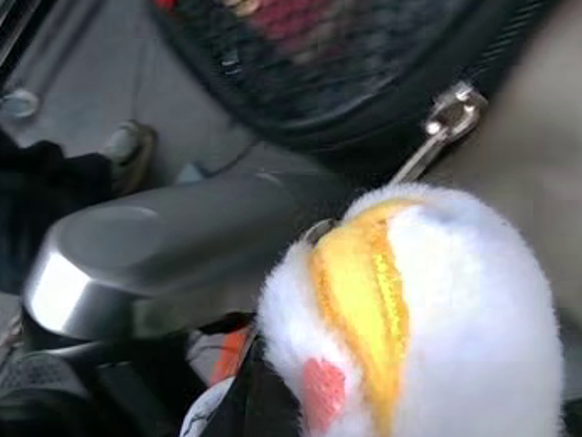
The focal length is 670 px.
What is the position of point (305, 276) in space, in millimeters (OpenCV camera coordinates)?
(2, 6, 70)

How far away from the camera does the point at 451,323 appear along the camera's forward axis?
0.195 feet

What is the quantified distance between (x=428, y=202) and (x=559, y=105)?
0.286ft

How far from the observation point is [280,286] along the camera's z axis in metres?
0.072

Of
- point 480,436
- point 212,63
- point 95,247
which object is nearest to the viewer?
point 480,436

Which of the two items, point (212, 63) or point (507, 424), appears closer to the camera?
point (507, 424)

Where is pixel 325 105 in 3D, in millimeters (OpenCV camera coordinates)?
(7, -22, 134)

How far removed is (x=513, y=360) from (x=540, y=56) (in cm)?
10.5

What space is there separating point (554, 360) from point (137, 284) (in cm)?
31.1

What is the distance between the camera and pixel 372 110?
0.420ft

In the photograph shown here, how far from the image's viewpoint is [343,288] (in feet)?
0.215

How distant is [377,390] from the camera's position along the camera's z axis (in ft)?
0.198

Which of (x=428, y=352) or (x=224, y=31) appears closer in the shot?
(x=428, y=352)

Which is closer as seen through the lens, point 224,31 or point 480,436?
point 480,436

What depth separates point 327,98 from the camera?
0.134 meters

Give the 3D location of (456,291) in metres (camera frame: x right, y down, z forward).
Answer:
(0.015, 0.007, 0.061)

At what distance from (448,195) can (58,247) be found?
0.320 m

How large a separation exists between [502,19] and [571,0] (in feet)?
0.108

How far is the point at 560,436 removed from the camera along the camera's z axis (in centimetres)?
6.3

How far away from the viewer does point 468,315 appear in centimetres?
6.0

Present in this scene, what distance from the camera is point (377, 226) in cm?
6.7

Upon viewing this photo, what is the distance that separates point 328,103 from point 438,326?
81mm

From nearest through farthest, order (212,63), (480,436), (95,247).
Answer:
(480,436)
(212,63)
(95,247)
